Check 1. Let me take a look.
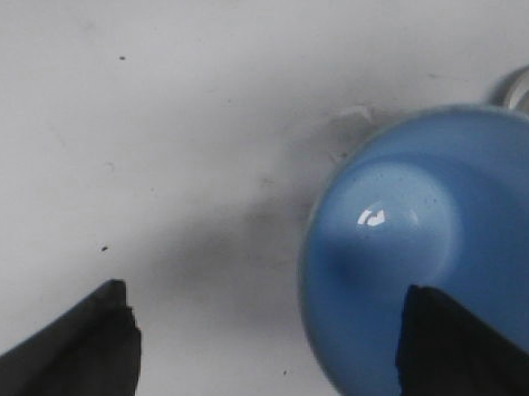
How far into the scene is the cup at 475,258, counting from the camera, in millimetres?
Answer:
183
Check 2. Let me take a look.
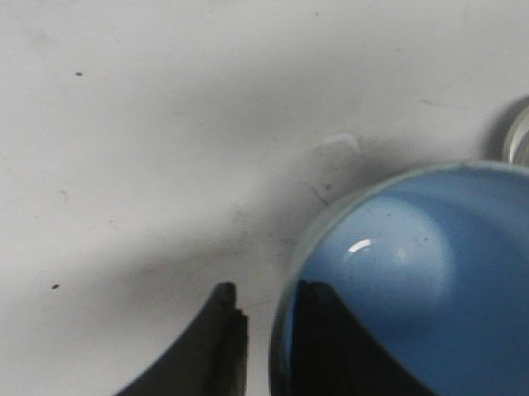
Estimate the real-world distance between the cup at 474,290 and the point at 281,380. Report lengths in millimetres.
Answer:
81
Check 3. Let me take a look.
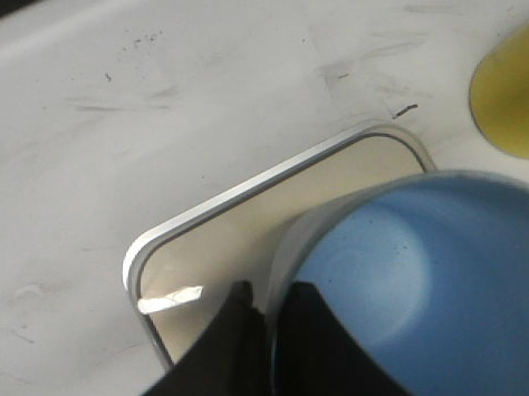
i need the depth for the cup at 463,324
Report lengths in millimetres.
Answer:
172
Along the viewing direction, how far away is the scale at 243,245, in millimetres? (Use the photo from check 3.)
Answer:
226
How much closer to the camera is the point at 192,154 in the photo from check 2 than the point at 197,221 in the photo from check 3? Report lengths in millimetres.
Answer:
45
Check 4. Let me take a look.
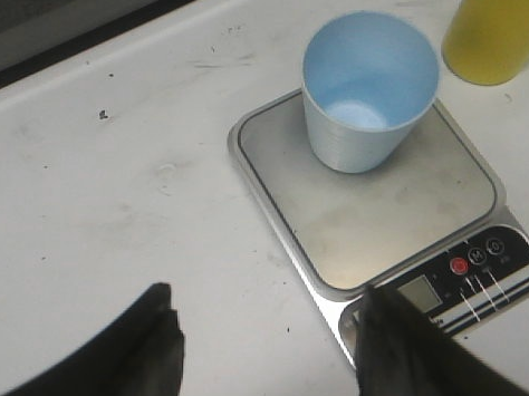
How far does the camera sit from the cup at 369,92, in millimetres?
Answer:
361
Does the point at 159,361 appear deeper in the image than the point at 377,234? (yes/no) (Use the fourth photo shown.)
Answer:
no
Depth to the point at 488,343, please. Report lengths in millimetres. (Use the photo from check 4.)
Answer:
357
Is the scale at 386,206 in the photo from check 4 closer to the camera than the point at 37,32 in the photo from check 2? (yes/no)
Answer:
no
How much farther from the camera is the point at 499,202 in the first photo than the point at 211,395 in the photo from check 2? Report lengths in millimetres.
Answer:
89
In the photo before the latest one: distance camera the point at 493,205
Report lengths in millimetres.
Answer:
166
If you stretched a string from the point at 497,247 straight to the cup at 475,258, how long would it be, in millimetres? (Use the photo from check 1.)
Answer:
14
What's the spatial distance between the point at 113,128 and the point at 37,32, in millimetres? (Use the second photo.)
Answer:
38
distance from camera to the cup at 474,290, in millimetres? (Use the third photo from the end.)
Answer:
171
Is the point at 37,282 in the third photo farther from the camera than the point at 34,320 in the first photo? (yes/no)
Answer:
yes
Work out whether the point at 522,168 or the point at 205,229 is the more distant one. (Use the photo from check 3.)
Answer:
point at 522,168
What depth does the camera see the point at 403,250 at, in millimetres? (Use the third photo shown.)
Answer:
185
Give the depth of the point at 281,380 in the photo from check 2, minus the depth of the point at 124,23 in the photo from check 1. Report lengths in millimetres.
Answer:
-84
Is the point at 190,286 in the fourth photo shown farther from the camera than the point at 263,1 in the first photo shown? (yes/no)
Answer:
yes
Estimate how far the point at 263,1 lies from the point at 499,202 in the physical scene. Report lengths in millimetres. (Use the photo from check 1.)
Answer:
109
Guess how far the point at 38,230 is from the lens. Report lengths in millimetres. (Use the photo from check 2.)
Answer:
181
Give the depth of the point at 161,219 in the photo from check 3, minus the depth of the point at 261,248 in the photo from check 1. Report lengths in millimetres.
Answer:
58
